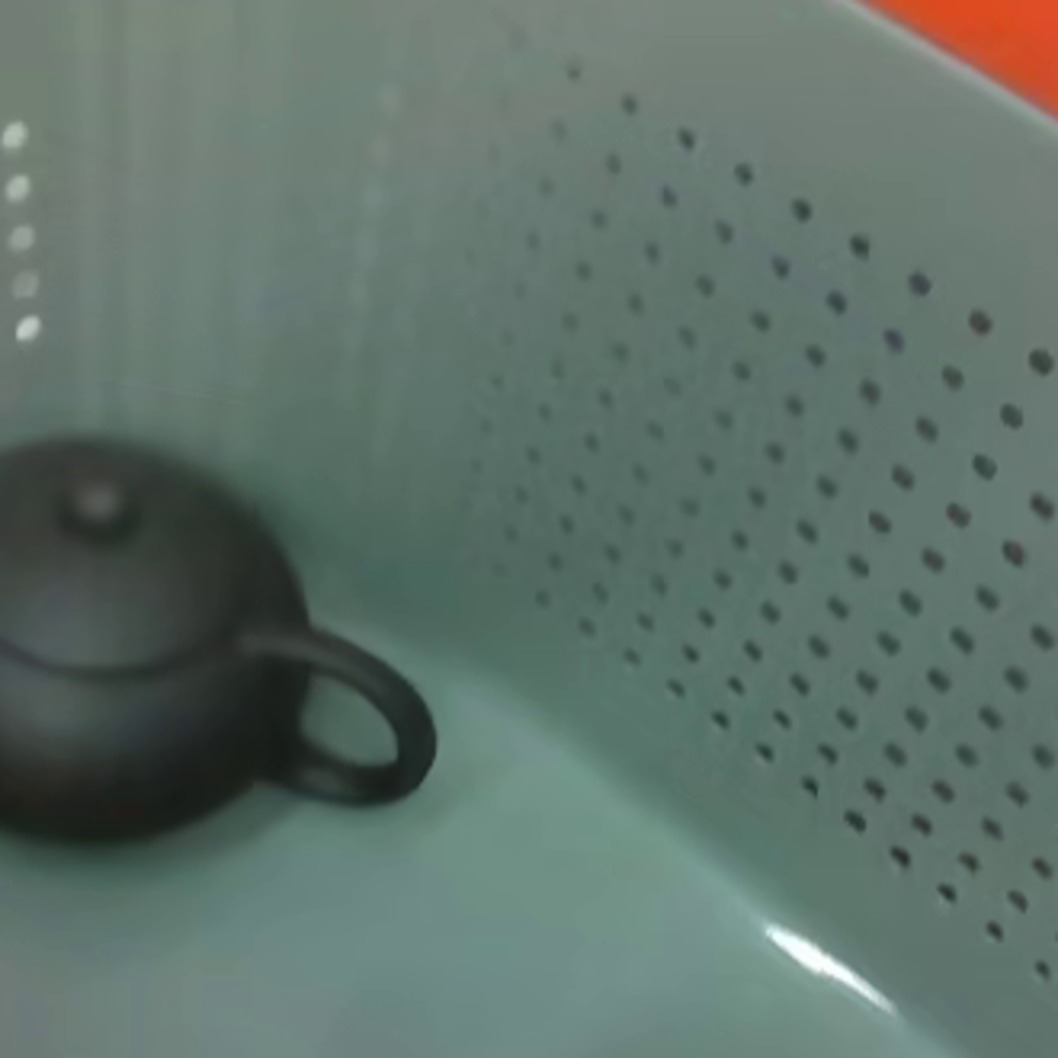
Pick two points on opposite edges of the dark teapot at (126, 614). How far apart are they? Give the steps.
True size ~ 6.7 cm
Edge pixels: (122, 451), (133, 836)
Apparent size = sqrt((133 - 122)**2 + (836 - 451)**2) = 385 px
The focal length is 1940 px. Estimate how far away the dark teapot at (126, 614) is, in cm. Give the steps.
Depth = focal length * true size / apparent size = 1940 * 6.7 / 385 = 33.8 cm
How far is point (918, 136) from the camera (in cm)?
25.6
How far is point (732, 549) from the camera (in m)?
0.323
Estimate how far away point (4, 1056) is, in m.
0.330
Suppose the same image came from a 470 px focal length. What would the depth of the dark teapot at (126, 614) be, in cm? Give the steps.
Depth = focal length * true size / apparent size = 470 * 6.7 / 385 = 8.2 cm
